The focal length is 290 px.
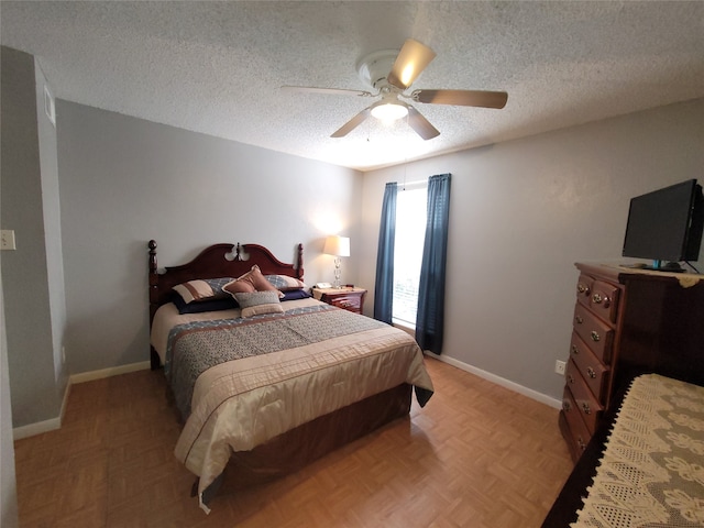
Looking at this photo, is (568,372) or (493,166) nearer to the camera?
(568,372)

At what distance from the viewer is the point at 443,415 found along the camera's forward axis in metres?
2.39

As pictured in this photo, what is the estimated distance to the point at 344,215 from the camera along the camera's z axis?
14.3 feet

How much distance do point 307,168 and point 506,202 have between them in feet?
8.08

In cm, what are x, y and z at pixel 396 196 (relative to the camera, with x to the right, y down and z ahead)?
(62, -94, 398)

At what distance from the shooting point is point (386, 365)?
2078 millimetres

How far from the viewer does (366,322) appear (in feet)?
8.41

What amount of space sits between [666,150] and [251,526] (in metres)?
3.48

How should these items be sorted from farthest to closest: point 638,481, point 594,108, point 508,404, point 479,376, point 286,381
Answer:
point 479,376 > point 508,404 > point 594,108 > point 286,381 > point 638,481

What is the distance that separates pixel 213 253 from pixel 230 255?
194mm

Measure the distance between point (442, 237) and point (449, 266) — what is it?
0.35 metres

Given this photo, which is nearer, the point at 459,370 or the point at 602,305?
the point at 602,305

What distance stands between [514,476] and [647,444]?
1.25m

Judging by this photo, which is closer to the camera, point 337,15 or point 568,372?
point 337,15

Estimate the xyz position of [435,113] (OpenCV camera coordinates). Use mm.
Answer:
(677, -1224, 2344)

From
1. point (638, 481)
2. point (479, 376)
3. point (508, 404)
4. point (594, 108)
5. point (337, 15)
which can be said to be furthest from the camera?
point (479, 376)

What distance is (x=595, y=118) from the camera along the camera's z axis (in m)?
2.28

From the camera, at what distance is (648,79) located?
5.72 feet

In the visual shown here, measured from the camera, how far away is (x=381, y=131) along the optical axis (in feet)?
9.10

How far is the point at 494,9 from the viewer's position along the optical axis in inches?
50.5

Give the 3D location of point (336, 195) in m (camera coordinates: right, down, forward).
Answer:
(-0.23, -1.01, 4.21)

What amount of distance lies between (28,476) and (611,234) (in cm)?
419

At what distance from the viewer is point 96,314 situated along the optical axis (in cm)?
267
